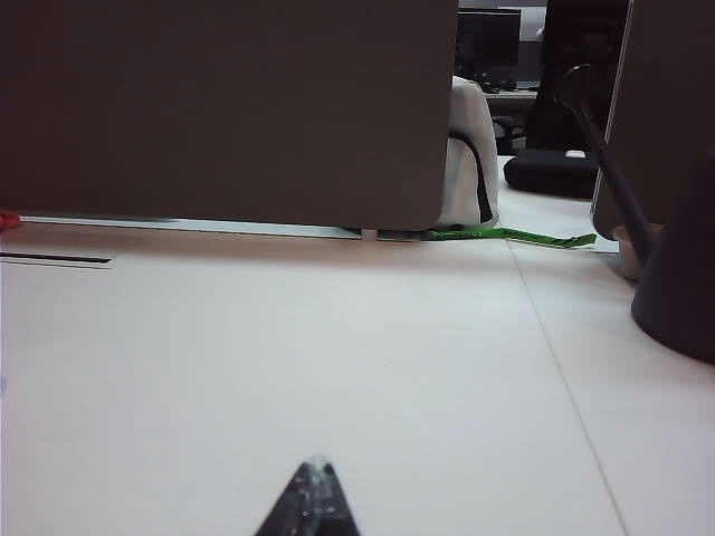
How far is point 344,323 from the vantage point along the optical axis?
506 millimetres

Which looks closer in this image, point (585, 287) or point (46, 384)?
point (46, 384)

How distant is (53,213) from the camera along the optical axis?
2.596 ft

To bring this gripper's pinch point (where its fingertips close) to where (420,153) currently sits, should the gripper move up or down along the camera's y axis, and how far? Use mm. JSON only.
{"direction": "up", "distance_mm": 184}

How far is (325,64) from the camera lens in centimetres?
63.0

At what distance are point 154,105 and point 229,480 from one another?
0.53 meters

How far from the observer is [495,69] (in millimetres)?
3575

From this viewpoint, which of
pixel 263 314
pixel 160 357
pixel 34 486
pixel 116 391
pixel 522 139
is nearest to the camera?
pixel 34 486

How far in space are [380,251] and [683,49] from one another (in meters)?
0.42

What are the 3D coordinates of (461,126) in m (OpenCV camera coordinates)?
(0.139, -0.199, 0.723)

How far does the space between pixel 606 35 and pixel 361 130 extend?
257.6cm

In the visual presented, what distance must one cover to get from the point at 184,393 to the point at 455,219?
477mm

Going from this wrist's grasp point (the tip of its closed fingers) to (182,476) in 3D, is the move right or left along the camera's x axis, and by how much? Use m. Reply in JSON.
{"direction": "left", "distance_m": 0.106}

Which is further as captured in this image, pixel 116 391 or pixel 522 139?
pixel 522 139

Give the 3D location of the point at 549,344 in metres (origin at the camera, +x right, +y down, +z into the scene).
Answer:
(0.173, 0.073, 0.475)

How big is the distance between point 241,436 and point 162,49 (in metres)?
0.52

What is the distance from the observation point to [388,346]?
467 mm

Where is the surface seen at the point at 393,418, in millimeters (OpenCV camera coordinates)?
(22, 112, 376)

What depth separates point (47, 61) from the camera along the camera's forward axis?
0.67m

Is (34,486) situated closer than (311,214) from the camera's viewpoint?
Yes

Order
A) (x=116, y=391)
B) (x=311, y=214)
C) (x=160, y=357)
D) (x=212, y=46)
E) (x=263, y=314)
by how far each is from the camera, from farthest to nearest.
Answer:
(x=311, y=214)
(x=212, y=46)
(x=263, y=314)
(x=160, y=357)
(x=116, y=391)

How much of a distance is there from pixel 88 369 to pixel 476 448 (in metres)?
0.32

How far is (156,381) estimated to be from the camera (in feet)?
1.36

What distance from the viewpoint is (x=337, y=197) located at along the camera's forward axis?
0.70 meters

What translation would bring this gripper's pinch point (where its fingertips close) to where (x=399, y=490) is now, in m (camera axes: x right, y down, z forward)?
(0.031, 0.101, 0.218)

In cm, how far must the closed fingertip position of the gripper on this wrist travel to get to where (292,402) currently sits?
30.6

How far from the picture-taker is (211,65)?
646 millimetres
